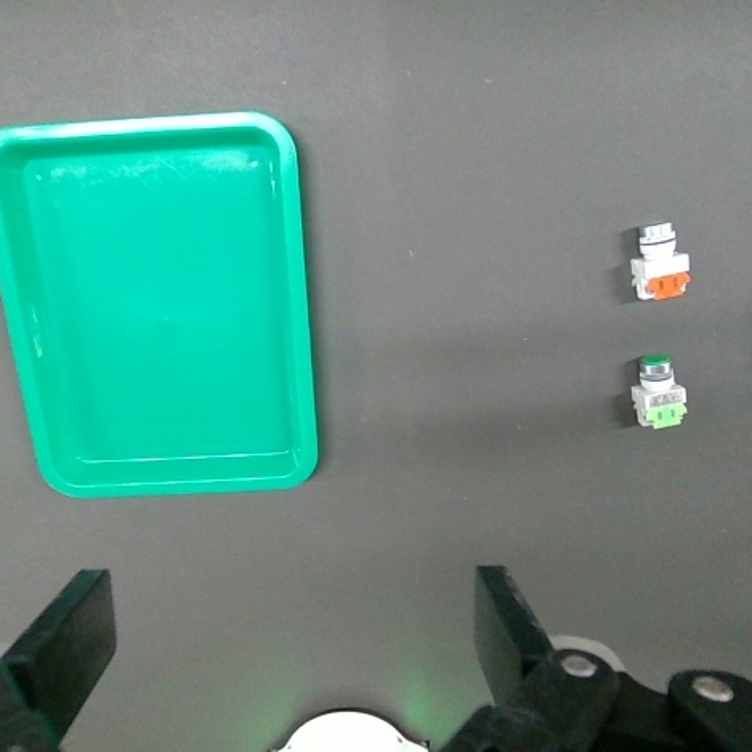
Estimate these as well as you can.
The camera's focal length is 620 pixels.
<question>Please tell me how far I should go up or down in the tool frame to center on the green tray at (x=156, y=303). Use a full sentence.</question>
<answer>In the gripper frame, the vertical correction needed to align with the green tray is 9.1 centimetres up.</answer>
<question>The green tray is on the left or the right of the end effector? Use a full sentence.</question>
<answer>In this image, the green tray sits on the gripper's left.</answer>
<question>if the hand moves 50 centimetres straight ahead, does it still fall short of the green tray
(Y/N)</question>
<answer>N</answer>
